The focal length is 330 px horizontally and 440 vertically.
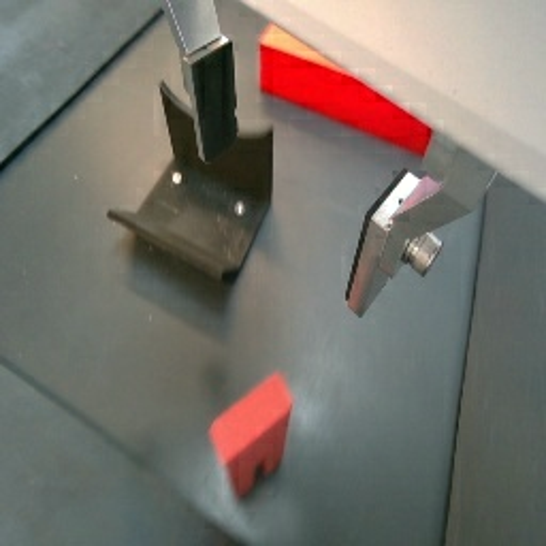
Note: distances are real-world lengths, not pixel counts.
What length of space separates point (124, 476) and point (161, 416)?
0.04 meters

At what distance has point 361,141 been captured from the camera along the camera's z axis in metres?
0.40

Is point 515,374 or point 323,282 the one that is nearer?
point 515,374

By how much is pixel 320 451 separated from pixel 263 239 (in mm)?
158

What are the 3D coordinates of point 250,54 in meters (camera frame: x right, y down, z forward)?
(-0.023, -0.235, 0.474)

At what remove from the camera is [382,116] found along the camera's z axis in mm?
385

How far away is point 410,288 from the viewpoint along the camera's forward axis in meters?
0.31

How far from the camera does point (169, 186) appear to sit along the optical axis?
35.5 centimetres

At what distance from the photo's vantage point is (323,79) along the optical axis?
39.1 cm

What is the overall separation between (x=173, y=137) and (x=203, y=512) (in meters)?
0.27

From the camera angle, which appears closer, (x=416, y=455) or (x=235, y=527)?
(x=235, y=527)

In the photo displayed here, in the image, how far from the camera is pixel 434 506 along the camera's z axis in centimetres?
23.8

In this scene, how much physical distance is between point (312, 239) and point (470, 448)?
18.6 cm

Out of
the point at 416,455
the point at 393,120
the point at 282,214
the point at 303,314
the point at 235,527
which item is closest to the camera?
the point at 235,527

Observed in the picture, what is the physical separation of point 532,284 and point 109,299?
364mm

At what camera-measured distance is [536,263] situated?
0.907 ft

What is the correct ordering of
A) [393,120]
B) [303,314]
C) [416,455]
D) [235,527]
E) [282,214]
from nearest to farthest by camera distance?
[235,527]
[416,455]
[303,314]
[282,214]
[393,120]

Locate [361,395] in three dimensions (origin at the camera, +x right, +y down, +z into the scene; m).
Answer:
(0.077, 0.075, 0.271)

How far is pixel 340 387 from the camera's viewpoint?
0.27 metres

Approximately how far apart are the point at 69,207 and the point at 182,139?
0.13 meters

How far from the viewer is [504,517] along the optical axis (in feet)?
0.68

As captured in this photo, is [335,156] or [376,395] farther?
[335,156]

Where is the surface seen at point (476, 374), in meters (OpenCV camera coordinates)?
(0.168, 0.061, 0.265)
